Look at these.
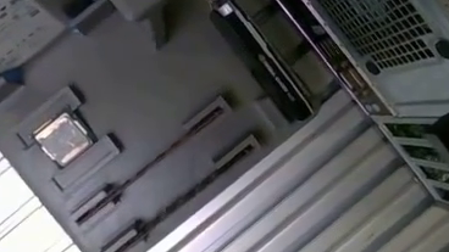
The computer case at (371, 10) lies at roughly 25.8 cm from the camera.
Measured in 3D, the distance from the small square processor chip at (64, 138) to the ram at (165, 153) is 7.7 cm.
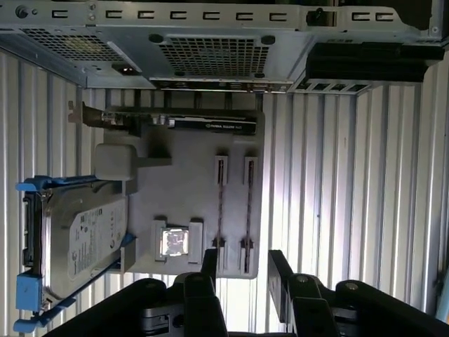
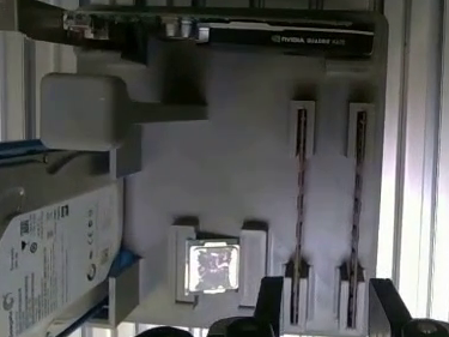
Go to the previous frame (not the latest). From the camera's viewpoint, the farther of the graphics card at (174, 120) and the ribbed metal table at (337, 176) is the ribbed metal table.
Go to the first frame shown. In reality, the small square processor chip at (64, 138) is 3.5 cm wide.
